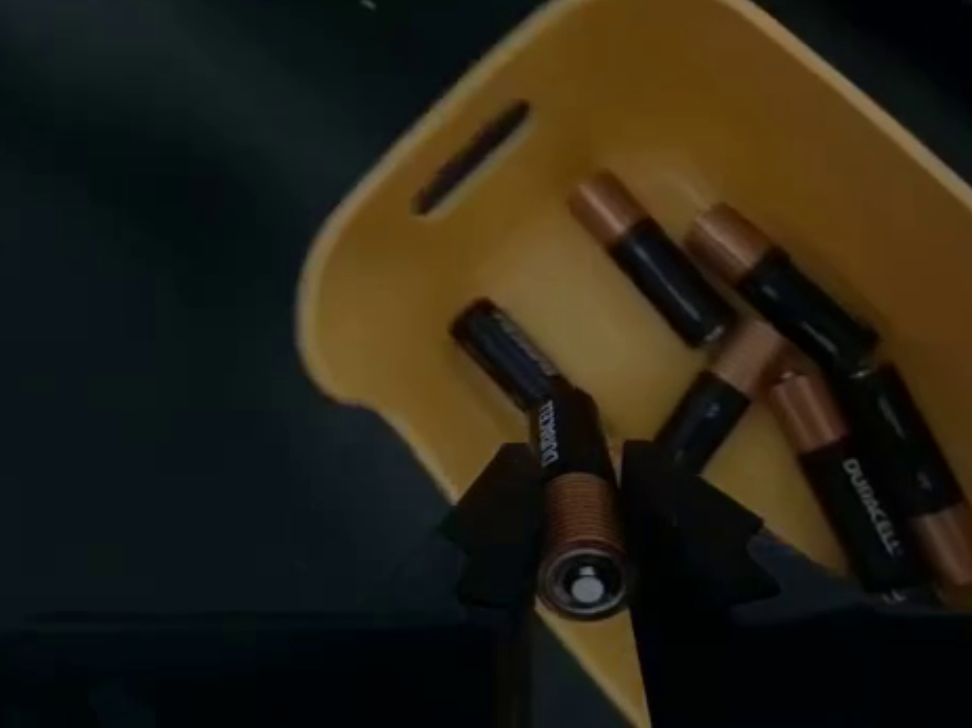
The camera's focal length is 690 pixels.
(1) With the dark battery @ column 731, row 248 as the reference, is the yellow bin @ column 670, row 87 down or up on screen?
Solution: up
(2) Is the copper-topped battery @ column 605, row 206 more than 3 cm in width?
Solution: no
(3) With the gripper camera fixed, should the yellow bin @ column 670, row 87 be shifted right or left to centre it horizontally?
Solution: left
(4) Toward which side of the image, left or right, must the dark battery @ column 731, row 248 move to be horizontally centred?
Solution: left
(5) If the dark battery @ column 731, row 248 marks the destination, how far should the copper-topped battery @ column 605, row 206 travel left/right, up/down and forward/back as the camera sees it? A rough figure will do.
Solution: right by 3 cm, down by 1 cm, back by 1 cm
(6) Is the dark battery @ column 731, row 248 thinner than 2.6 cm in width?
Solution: yes
